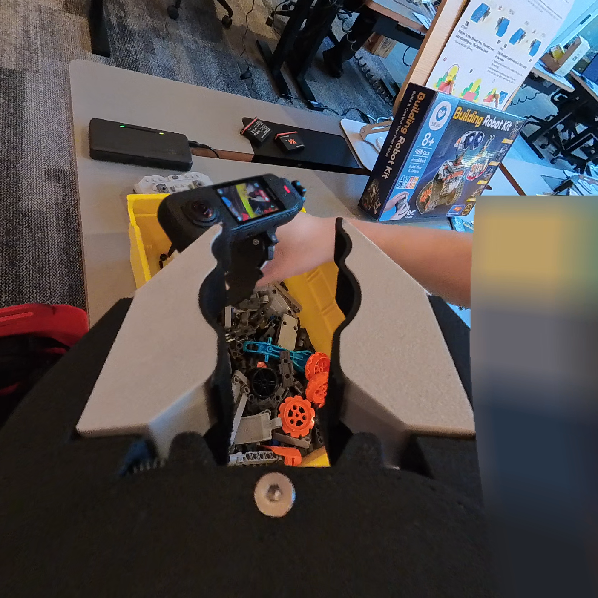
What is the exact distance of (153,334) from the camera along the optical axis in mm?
82

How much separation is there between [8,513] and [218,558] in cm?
3.4

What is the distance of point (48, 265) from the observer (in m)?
0.98

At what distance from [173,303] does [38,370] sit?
951mm

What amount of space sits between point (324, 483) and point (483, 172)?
80.3 cm

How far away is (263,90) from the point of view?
1.91 m

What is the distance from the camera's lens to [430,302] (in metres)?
0.09

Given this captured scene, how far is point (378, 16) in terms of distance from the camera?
65.18 inches

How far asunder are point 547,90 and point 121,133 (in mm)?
3756

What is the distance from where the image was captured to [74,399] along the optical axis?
69mm

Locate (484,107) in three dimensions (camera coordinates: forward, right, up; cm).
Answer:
(56.3, 31.7, 32.9)

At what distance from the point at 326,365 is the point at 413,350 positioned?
1.120 feet

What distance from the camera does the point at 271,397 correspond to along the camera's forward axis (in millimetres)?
377

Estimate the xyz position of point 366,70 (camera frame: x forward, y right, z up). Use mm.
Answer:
(2722, 578, 1960)

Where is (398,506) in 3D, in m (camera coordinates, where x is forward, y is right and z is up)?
(0.054, 0.014, -0.029)

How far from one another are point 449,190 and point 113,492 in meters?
0.75

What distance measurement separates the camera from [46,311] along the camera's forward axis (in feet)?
2.33

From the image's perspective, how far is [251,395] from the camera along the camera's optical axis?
36.6cm
